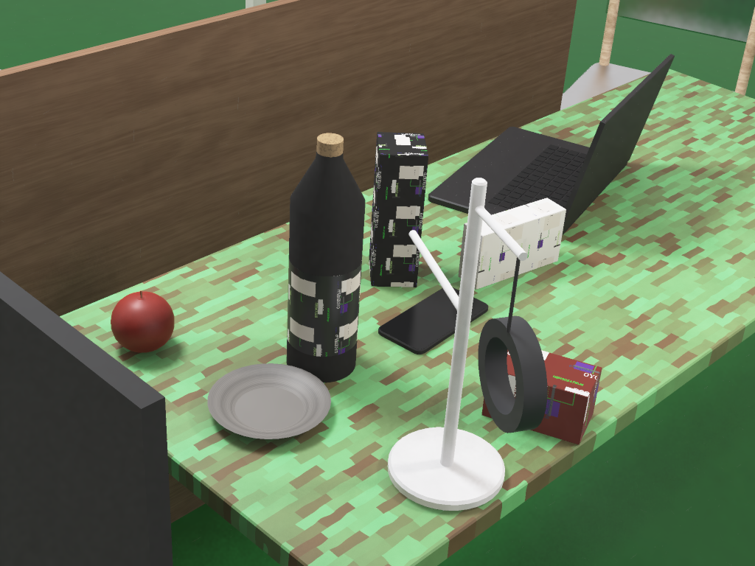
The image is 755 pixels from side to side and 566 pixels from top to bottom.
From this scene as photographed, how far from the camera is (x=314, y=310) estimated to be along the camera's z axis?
1396 millimetres

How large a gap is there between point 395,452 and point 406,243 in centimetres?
37.9

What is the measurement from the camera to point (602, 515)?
238.6 centimetres

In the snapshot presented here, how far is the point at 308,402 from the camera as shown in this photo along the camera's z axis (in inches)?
55.27

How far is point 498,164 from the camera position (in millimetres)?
1979

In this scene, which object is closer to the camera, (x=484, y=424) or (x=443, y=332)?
(x=484, y=424)

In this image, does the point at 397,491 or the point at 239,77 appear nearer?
the point at 397,491

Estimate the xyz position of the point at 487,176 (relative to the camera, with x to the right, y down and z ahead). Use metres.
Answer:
(0.182, -0.176, 1.939)

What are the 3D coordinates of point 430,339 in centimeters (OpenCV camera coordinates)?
(6.9, 7.4, 153.1)

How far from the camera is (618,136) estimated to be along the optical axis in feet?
5.95

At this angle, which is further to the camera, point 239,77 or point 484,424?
point 239,77

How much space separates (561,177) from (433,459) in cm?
77.4

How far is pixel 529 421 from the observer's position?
43.63 inches

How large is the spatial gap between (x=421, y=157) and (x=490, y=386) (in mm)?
463

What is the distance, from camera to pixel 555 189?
1.91 metres

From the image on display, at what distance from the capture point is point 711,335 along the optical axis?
1593 mm

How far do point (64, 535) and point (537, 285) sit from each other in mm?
882
